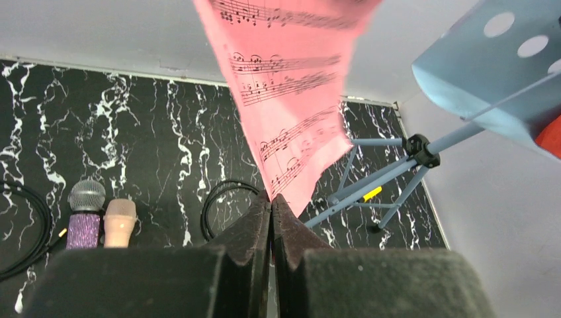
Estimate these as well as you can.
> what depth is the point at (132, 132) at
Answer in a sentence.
The point at (132, 132) sits about 22.2 inches away.
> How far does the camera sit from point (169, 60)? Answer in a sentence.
Point (169, 60) sits about 24.8 inches away.
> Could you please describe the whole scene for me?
A dark gripper is holding a pink sheet printed with music notes above a black surface with white marbling. Two microphones and black cable lie on the left, and a light blue stand is on the right. Pale walls surround the surface.
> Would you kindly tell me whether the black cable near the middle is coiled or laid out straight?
Coiled in a loop
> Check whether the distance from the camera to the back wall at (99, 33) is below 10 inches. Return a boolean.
False
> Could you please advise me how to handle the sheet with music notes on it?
Grip it lightly to avoid creasing or tearing
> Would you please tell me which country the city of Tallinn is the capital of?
Tallinn is the capital of Estonia.
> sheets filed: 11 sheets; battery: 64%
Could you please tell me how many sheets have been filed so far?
So far, 11 sheets have been filed.
